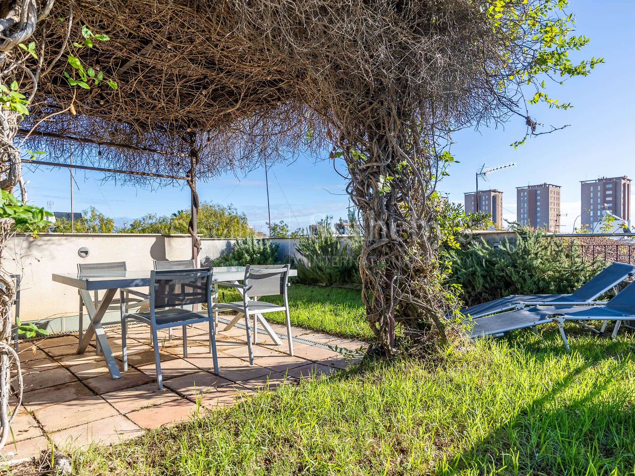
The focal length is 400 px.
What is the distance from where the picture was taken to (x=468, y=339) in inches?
120

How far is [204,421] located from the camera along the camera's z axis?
2229 millimetres

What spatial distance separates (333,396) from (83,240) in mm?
4274

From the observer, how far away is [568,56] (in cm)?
275

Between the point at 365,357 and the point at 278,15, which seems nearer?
the point at 278,15

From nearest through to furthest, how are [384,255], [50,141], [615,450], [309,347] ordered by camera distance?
[615,450] < [384,255] < [309,347] < [50,141]

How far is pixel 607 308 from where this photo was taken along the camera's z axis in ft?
12.5

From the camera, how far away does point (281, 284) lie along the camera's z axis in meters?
3.90

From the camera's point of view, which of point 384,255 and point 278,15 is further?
point 384,255

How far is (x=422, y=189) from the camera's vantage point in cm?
278

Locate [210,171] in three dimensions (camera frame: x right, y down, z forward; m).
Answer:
(-1.56, -0.97, 5.85)

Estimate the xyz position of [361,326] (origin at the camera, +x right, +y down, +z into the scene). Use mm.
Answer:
(505, 1026, 4612)

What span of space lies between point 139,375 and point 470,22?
3.59 metres

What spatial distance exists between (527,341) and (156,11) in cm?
393

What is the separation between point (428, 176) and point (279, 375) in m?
1.91

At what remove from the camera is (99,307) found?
350cm

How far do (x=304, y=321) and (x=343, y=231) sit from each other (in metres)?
4.45

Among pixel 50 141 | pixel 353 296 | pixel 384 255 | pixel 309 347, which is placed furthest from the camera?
pixel 353 296

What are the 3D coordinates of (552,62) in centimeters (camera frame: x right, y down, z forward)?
(163, -122, 276)

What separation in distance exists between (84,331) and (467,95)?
4.79 metres

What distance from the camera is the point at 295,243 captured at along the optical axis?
9912mm

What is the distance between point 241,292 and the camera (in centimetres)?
369

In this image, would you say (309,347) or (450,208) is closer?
(450,208)
